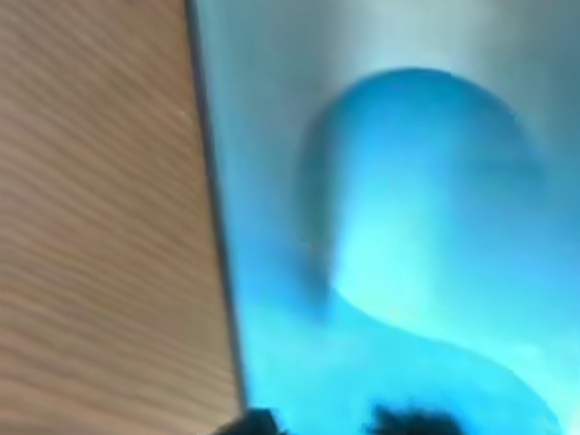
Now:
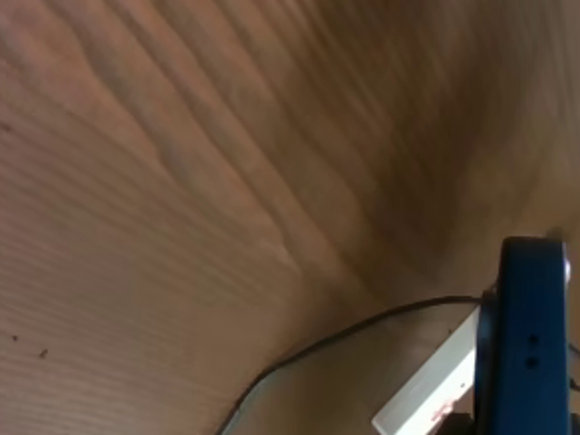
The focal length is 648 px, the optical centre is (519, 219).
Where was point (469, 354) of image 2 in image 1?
out of view
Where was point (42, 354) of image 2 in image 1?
hidden
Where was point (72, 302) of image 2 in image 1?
hidden
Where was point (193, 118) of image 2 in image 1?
hidden
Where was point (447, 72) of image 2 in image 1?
out of view
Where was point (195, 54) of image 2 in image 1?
out of view
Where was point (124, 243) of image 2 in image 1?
hidden
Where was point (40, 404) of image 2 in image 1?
hidden
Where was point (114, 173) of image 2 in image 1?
hidden
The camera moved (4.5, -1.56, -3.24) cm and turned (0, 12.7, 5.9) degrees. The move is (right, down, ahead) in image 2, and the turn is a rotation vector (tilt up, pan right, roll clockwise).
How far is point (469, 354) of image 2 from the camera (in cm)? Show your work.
Match in image 1: out of view, so can't triangulate
Depth ≈ 51.3 cm
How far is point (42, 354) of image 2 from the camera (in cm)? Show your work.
Match in image 1: hidden, so can't triangulate
Depth ≈ 26.2 cm
